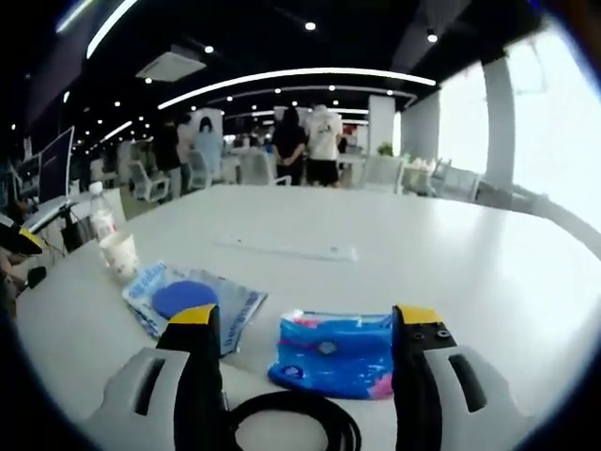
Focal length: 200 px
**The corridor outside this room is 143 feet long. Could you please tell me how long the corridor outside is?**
143 feet

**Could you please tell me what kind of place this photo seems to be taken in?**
It appears to be a large open-plan office with tables and chairs.

**How far into the scene is the blue packet at [333, 354], counting from the camera? Reply in plain English.**
The depth of the blue packet at [333, 354] is 14.9 cm.

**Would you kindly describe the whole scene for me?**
A two-fingered gripper reaches over a big white table that holds a shiny blue packet, a crumpled blue and white wrapper, a cup and a bottle. Several people are standing in the background among white chairs. Bright strip lights run across the dark ceiling, and daylight comes in from the right.

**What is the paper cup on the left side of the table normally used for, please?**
Holding drinks

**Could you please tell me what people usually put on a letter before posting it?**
A postage stamp

